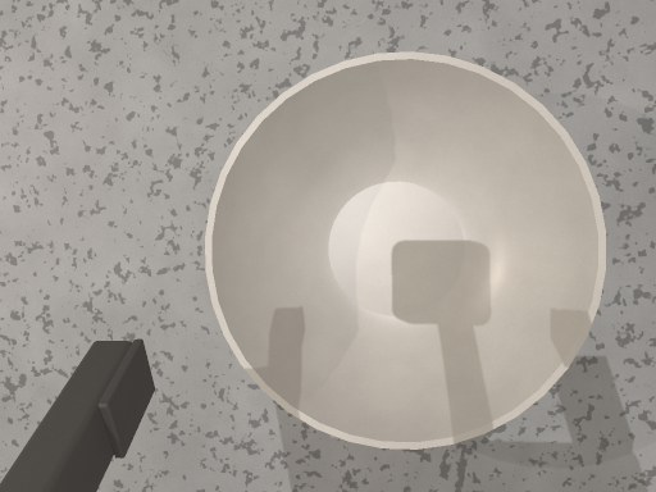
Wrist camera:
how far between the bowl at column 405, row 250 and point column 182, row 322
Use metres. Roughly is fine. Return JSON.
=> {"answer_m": 0.12}
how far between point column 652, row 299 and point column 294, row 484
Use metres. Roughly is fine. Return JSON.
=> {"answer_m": 0.20}
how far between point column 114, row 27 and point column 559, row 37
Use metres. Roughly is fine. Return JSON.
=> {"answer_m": 0.23}
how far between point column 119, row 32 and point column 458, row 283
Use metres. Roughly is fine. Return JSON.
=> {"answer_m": 0.22}
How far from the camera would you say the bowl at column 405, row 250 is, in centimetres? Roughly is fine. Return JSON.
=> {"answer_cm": 26}
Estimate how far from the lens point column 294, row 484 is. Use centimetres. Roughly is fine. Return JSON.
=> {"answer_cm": 27}
